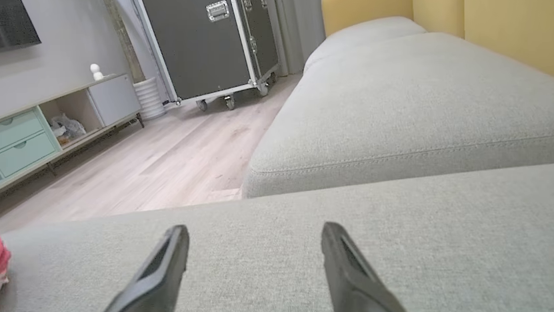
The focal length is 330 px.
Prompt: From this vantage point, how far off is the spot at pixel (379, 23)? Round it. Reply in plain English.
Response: The camera sees the spot at pixel (379, 23) at a depth of 223 cm.

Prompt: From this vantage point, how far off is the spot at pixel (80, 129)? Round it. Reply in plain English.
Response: The camera sees the spot at pixel (80, 129) at a depth of 250 cm.

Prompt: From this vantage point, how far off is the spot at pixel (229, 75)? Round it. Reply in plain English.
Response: The camera sees the spot at pixel (229, 75) at a depth of 260 cm.

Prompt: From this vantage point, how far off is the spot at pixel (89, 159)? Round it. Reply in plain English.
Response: The camera sees the spot at pixel (89, 159) at a depth of 239 cm.

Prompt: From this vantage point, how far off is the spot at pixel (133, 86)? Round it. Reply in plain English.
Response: The camera sees the spot at pixel (133, 86) at a depth of 304 cm.

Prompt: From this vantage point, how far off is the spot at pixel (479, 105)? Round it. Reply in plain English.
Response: The camera sees the spot at pixel (479, 105) at a depth of 53 cm.

